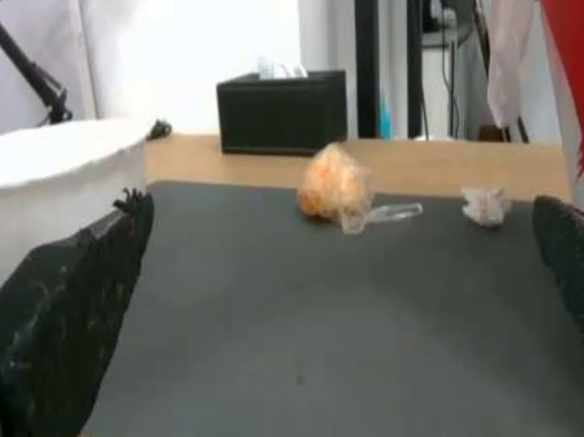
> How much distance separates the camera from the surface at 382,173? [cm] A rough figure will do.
67 centimeters
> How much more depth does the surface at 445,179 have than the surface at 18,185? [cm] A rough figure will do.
22 centimeters
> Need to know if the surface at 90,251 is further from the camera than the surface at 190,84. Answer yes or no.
no
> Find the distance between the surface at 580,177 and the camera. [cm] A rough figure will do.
26 centimeters
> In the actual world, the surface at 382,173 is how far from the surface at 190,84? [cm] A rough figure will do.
51 centimeters
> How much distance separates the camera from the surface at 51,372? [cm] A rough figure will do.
8 centimeters
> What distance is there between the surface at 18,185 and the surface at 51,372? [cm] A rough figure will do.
37 centimeters
